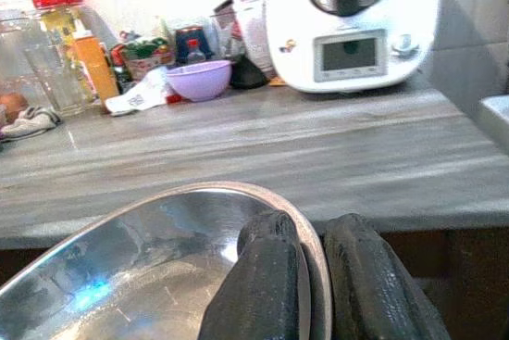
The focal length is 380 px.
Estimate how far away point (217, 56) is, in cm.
86.2
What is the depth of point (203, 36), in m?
0.846
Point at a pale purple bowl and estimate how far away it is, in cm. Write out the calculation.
Pixel: (199, 82)
Edge pixels: (173, 87), (231, 75)
Size in pixels = sqrt((231 - 173)**2 + (87 - 75)**2) = 59 px
True size ~ 12.1 cm
Distance = focal length * true size / size in pixels = 380 * 12.1 / 59 = 77.9 cm
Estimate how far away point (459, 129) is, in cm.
43.5
